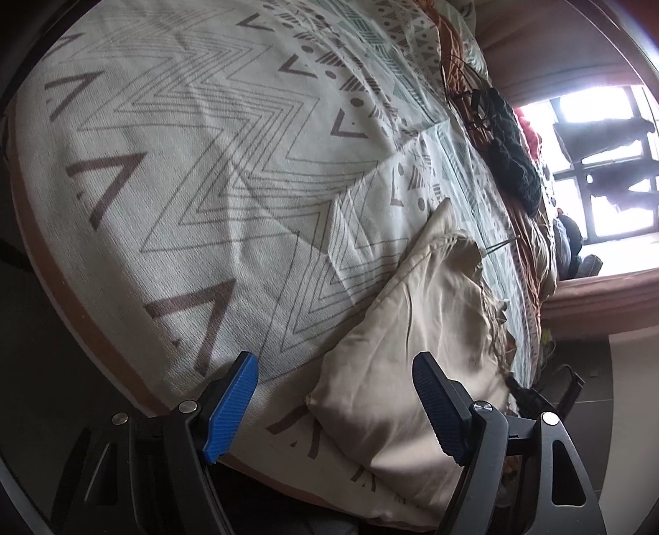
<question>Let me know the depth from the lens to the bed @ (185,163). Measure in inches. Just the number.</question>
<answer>4</answer>
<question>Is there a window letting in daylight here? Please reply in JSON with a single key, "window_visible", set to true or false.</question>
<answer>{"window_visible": true}</answer>
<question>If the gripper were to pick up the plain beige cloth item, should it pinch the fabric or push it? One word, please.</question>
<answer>Pinch</answer>
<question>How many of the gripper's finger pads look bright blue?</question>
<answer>Just one of the pads looks bright blue.</answer>
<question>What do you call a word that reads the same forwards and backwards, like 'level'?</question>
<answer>A word like that is called a palindrome.</answer>
